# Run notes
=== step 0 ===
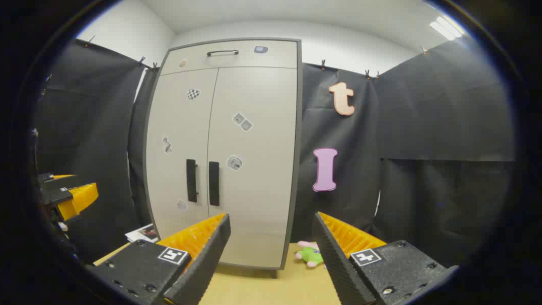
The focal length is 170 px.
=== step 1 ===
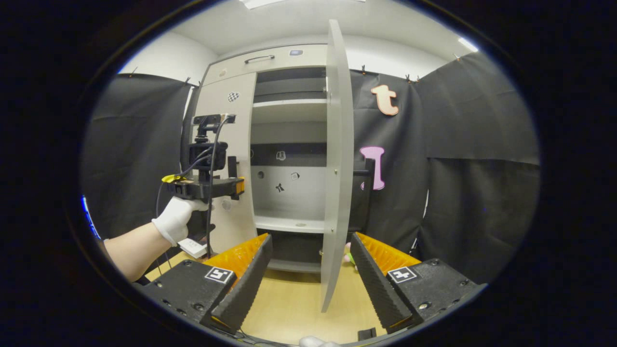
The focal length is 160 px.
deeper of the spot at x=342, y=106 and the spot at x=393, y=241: spot at x=393, y=241
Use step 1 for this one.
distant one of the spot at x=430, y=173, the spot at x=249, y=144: spot at x=430, y=173
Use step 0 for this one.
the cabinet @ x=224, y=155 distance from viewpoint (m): 0.460
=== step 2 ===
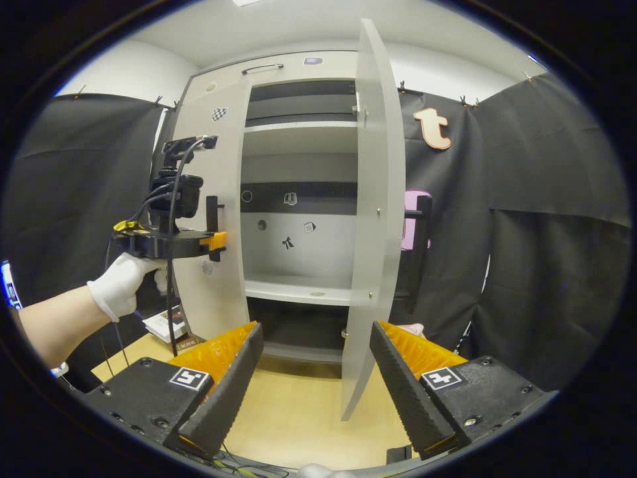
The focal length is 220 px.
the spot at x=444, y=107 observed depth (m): 0.592
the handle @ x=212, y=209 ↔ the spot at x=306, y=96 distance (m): 0.373
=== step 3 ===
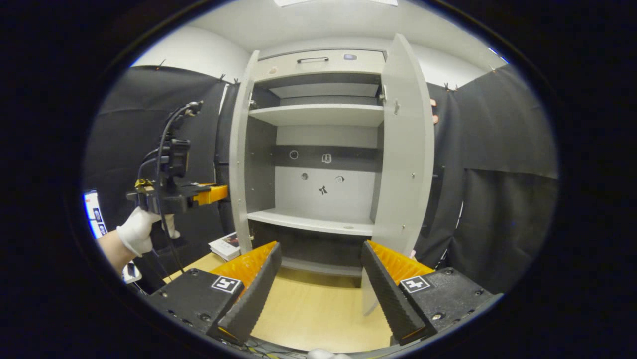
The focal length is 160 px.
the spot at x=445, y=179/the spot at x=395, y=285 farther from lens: spot at x=445, y=179
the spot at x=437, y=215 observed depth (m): 0.608
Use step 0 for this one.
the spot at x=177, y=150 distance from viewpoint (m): 0.460
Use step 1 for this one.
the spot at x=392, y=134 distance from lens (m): 0.655
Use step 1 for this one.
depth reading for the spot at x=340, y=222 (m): 0.174
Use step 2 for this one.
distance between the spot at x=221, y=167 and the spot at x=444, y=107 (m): 0.874
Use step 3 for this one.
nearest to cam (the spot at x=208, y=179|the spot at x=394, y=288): spot at x=394, y=288
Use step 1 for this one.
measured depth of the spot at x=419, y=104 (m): 0.613
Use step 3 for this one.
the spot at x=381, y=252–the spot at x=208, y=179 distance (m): 0.814
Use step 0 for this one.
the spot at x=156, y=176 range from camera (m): 0.455
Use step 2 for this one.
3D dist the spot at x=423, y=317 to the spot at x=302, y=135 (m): 0.817
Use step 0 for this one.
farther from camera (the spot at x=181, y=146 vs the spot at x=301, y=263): spot at x=301, y=263
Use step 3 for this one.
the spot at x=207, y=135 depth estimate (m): 0.605
